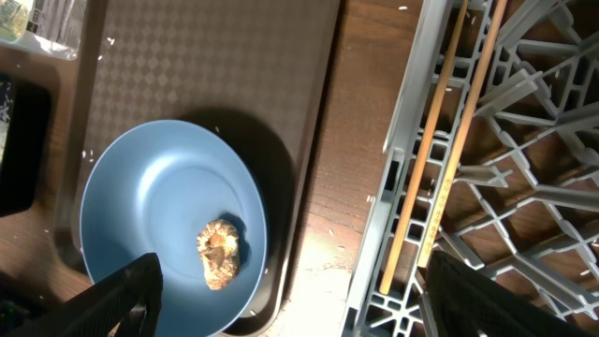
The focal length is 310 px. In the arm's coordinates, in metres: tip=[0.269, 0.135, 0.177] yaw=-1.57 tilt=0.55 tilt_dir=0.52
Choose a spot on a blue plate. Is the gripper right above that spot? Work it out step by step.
Blue plate: at (171, 182)
Going straight down, the gripper lands at: (357, 215)
Gap right in the image: about -0.193 m
Gap up in the image: about 0.028 m
Image right, in the arm's axes = (cos(yaw), sin(yaw)) = (cos(-1.57), sin(-1.57)) = (0.001, -1.000)
Image up, in the arm's axes = (-sin(yaw), cos(yaw)) = (1.000, 0.001)
Move = gap right * image right + gap up * image up = -0.193 * (0.001, -1.000) + 0.028 * (1.000, 0.001) = (0.028, 0.193) m
Target = tip + move = (0.269, 0.135) + (0.028, 0.193) = (0.297, 0.328) m
Length of the move = sqrt(0.028^2 + 0.193^2) = 0.195 m
Lined up (within 0.02 m)? 0.195 >= 0.02, so no
